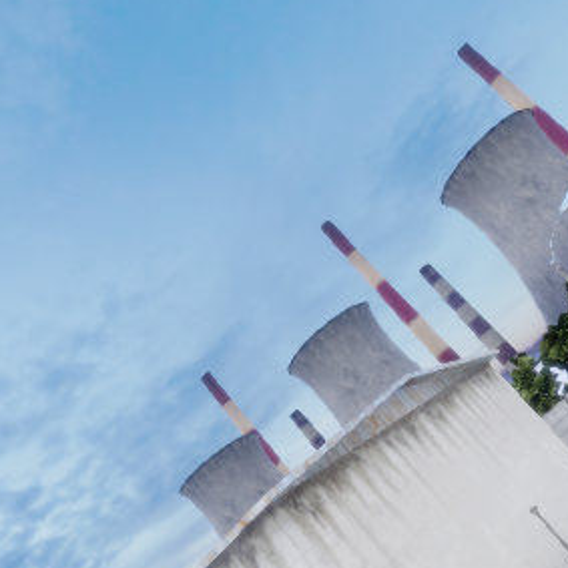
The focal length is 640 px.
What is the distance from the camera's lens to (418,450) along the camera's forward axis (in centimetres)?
1893

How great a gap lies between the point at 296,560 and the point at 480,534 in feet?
22.2

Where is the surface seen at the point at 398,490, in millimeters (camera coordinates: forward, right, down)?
(16934, 3185, 5668)

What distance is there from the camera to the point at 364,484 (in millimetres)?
16335

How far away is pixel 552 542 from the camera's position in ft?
63.4

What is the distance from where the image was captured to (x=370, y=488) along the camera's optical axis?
16339mm

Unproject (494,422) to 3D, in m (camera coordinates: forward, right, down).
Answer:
(23.26, 8.08, 5.32)

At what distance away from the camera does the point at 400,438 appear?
1887 centimetres

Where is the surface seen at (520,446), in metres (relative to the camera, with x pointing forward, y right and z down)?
(23.02, 9.03, 6.21)

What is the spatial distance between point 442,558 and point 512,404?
11.2 m

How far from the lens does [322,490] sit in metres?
15.3

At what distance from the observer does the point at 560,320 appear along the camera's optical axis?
155 ft

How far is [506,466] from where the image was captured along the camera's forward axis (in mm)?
21285

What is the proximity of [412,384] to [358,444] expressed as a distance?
4853mm

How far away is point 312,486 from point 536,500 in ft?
32.9

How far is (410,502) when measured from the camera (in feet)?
55.2
